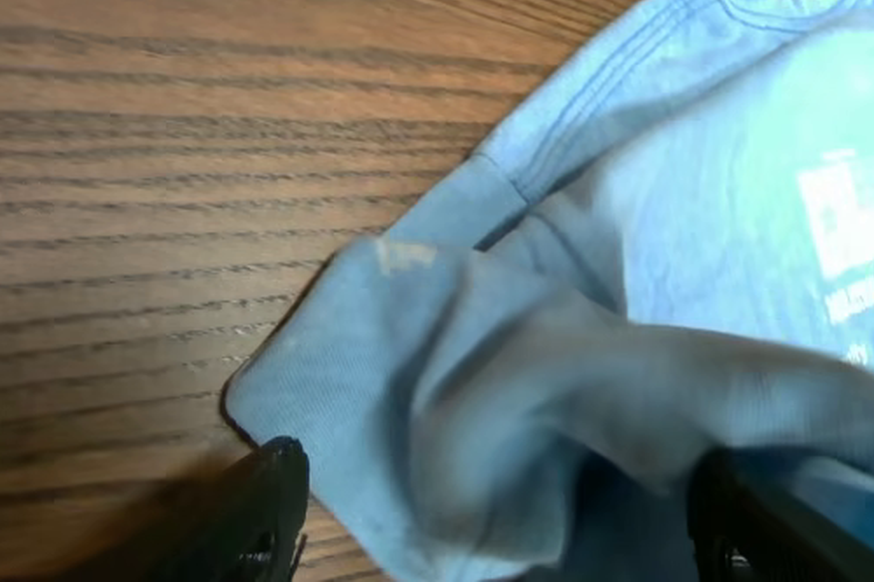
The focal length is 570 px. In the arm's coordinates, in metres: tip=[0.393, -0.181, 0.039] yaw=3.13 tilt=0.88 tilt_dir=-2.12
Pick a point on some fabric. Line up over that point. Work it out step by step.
Fabric: at (724, 203)
Spot straight below the gripper: (423, 460)
Offset right in the picture ≈ 0.130 m
Offset up in the picture ≈ 0.092 m
Picture right, in the arm's axes = (cos(yaw), sin(yaw)) = (cos(3.13), sin(3.13)) = (-1.000, 0.012)
Picture up, in the arm's axes = (-sin(yaw), cos(yaw)) = (-0.012, -1.000)
Move = offset right × picture right + offset up × picture up = 0.130 × (-1.000, 0.012) + 0.092 × (-0.012, -1.000) = (-0.131, -0.090) m
Goal = tip + move = (0.393, -0.181) + (-0.131, -0.090) = (0.262, -0.271) m
Length of the move = √((-0.131)² + (-0.090)²) = 0.159 m
Lined up before the move (within 0.02 m)? 0.159 ≥ 0.02, so no
